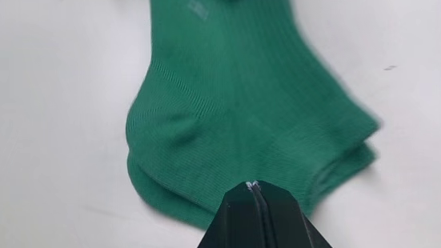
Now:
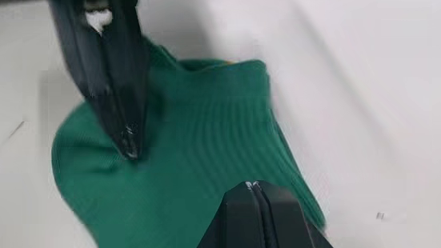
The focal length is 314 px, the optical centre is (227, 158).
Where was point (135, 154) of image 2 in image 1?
moved
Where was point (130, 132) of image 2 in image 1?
moved
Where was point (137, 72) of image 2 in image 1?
out of view
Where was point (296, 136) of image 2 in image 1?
[309, 13]
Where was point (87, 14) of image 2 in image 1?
out of view
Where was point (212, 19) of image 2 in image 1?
out of view
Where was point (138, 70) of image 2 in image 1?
out of view
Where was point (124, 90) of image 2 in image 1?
out of view
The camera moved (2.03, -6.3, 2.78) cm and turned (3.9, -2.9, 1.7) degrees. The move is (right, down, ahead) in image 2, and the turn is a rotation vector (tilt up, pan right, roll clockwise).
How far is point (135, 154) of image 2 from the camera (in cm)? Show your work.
Same point in image 1: it moved, so can't triangulate
Depth ≈ 12.6 cm
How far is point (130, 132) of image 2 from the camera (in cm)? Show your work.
Same point in image 1: it moved, so can't triangulate
Depth ≈ 12.3 cm
